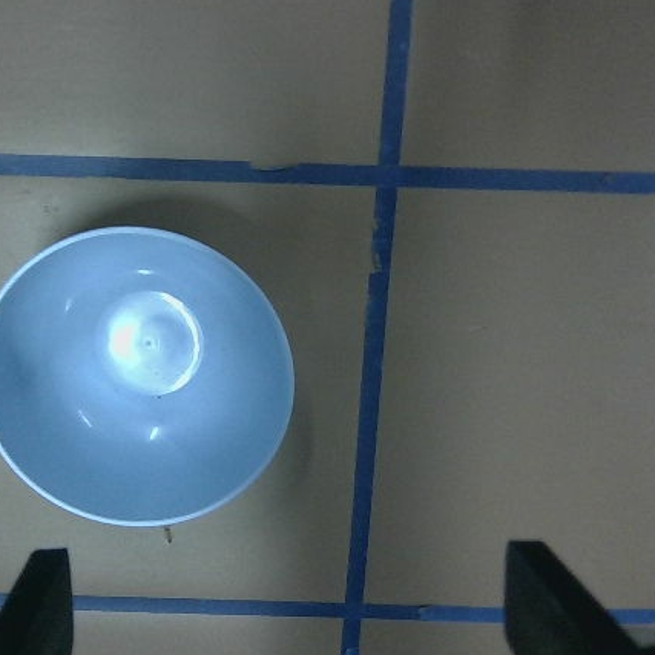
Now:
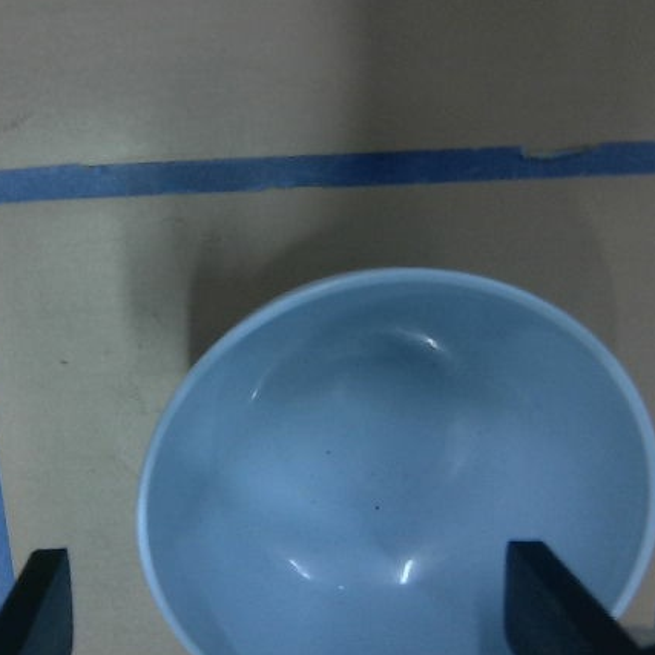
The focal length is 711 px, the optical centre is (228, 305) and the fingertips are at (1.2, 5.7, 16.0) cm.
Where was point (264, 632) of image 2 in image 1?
[62, 463]
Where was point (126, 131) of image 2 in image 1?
out of view
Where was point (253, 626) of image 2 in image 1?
[56, 459]
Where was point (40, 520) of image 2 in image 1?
out of view
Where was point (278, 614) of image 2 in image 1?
[75, 454]
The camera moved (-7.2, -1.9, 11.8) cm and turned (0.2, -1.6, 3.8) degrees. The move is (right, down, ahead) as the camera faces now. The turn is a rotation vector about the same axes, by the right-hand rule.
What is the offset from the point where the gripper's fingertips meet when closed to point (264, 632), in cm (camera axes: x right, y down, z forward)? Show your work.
Same point in image 1: (62, 463)
Lens distortion: small
Without the rotation = (62, 463) rotated by (-0.2, 1.6, -3.8) degrees = (93, 475)
Shift in x = 93 - 264 = -171 px
Pixels from centre = 93 - 228 = -135 px
Depth = (focal length × move right - pixels from centre × move ahead) / shift = (711 × (-7.2) - (-135) × 11.8) / (-171) = (-5119.2 - (-1593)) / (-171) = -3526.2 / (-171) = 20.6 cm
Right of the camera = (x - centre x) × depth / focal length = (264 - 228) × 20.6 / 711 = 1.0 cm
Down from the camera = (y - centre y) × depth / focal length = (632 - 305) × 20.6 / 711 = 9.5 cm
From the fingertips = (right, down, depth) - fingertips = (1.0, 9.5, 20.6) - (1.2, 5.7, 16.0) = (-0.2, 3.8, 4.6) cm
Would closing now pinch that exact spot? no
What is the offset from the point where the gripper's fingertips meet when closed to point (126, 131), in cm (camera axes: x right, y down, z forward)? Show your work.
Same point in image 1: out of view, so can't triangulate
Depth ≈ 21.1 cm
Right of the camera = (x - centre x) × depth / focal length = (126 - 228) × 21.1 / 711 = -3.0 cm
Down from the camera = (y - centre y) × depth / focal length = (131 - 305) × 21.1 / 711 = -5.2 cm
From the fingertips = (right, down, depth) - fingertips = (-3.0, -5.2, 21.1) - (1.2, 5.7, 16.0) = (-4.2, -10.9, 5.1) cm
Would closing now pinch that exact spot? no
